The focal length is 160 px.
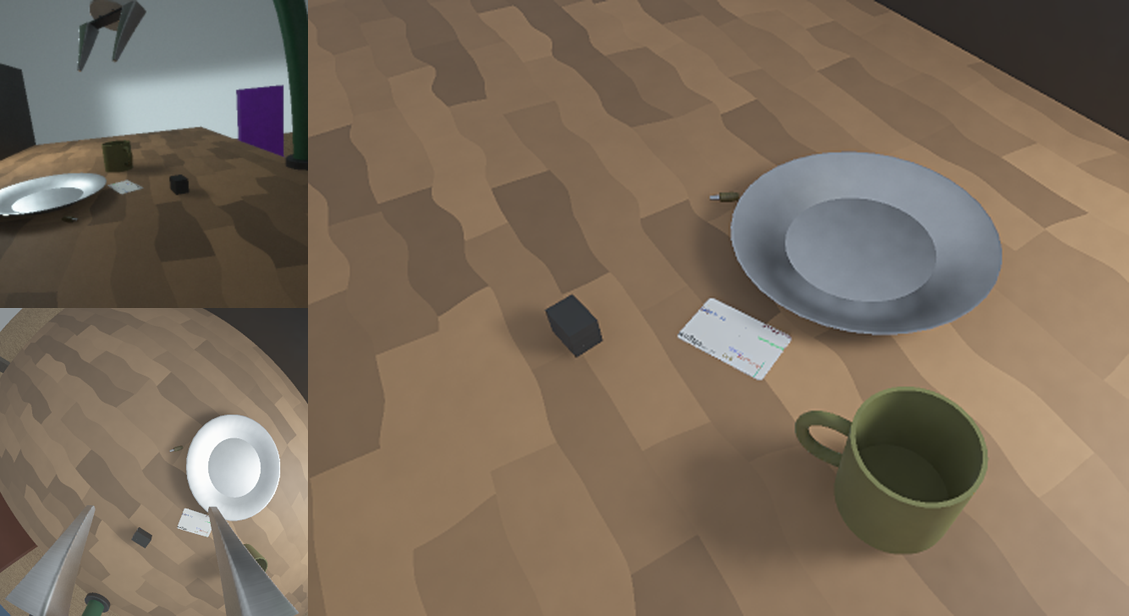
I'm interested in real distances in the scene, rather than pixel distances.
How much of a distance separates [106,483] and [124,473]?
0.05 metres

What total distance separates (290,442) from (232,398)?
21.8 cm

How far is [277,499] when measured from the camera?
1.124 ft

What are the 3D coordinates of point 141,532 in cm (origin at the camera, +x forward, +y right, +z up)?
(34.5, -3.0, -16.2)

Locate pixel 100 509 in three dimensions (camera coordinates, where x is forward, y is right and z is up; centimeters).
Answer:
(37.5, -13.7, -11.6)

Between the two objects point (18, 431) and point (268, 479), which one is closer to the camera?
point (268, 479)

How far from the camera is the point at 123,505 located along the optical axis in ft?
1.22

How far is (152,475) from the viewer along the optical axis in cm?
36.8

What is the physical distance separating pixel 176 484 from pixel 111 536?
0.706 ft

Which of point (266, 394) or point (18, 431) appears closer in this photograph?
point (266, 394)

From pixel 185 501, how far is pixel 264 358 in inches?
20.26

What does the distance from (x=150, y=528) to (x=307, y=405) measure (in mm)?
637

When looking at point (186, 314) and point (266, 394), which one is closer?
point (266, 394)

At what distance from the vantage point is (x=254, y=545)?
34.3cm

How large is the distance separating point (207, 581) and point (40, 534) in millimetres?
542

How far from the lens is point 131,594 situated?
36.3cm

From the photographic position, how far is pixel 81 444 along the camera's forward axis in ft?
1.26

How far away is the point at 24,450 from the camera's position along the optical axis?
15.71 inches

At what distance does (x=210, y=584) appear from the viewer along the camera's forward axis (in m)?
0.35

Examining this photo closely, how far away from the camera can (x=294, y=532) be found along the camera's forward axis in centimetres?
33.2

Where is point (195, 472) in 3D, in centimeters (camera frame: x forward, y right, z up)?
(34.6, 9.3, -2.2)
